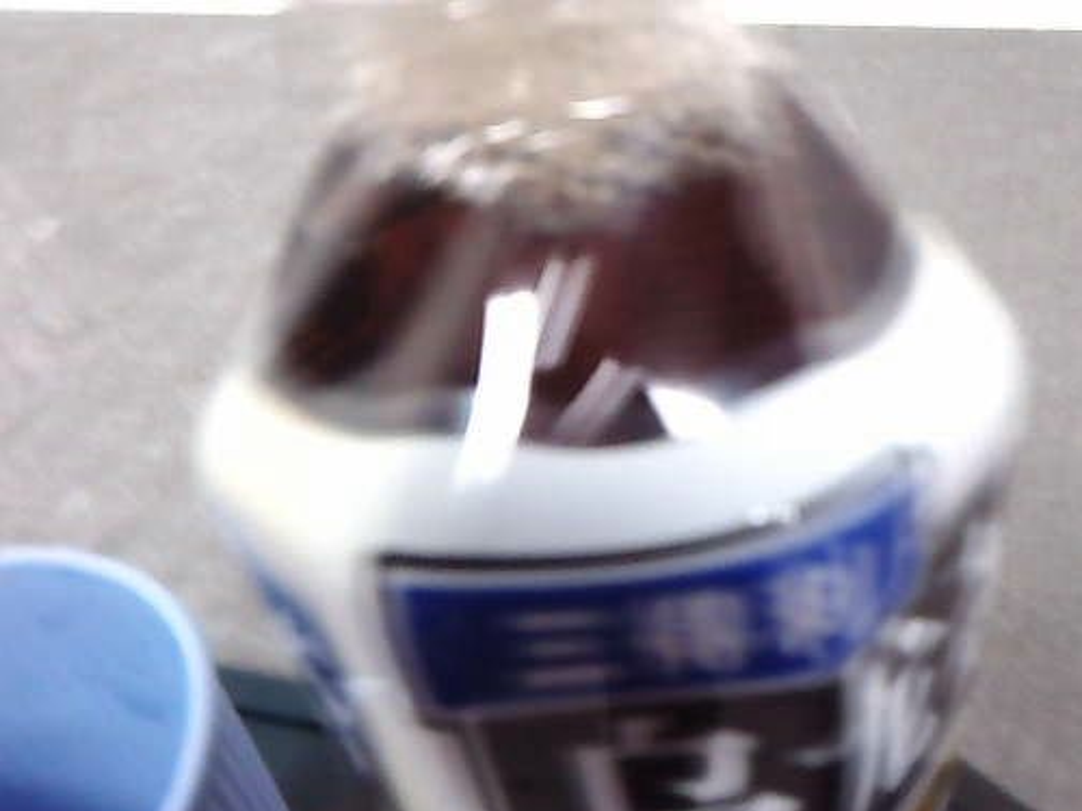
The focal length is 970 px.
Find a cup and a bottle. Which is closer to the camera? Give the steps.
Cup: at (120, 790), depth ≈ 17.7 cm
Bottle: at (609, 433), depth ≈ 8.4 cm
Depths: 8.4 < 17.7
Answer: bottle
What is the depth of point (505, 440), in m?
0.08
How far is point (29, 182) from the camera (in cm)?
45.0
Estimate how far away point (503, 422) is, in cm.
8.1
